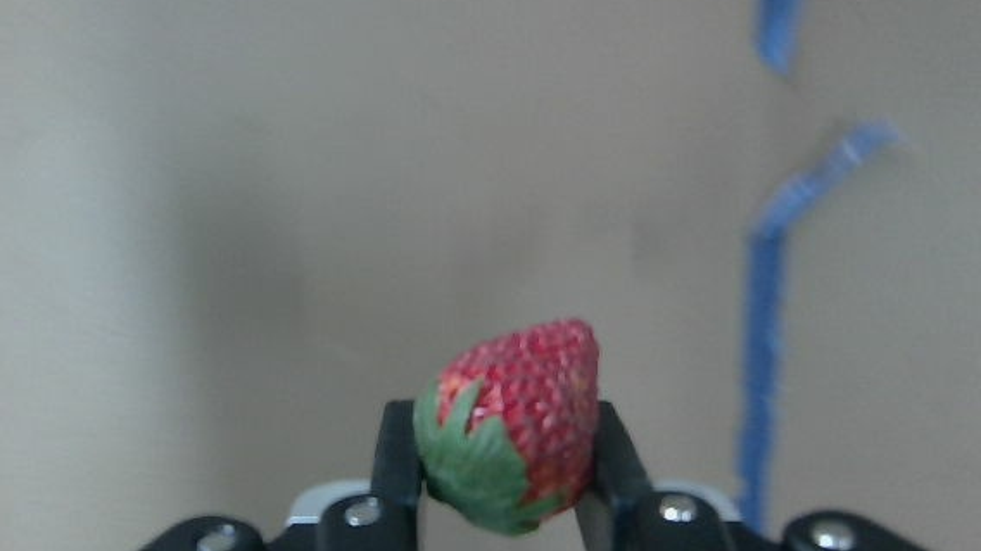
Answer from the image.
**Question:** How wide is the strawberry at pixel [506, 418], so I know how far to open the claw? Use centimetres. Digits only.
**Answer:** 3.1

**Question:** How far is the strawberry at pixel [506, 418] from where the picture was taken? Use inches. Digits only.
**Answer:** 5.2

